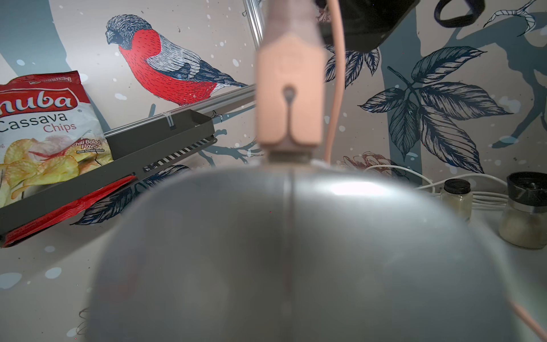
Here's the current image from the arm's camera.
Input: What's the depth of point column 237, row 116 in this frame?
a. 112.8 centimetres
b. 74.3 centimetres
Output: b
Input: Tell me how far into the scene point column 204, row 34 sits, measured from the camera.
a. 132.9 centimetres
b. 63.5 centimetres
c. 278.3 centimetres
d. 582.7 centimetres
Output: b
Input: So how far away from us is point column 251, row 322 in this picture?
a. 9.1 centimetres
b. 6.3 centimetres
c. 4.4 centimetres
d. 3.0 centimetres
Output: b
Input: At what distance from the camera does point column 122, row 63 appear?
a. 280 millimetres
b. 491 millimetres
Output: b
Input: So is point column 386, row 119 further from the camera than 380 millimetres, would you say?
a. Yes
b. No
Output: a
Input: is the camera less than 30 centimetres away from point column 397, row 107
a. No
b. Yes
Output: a
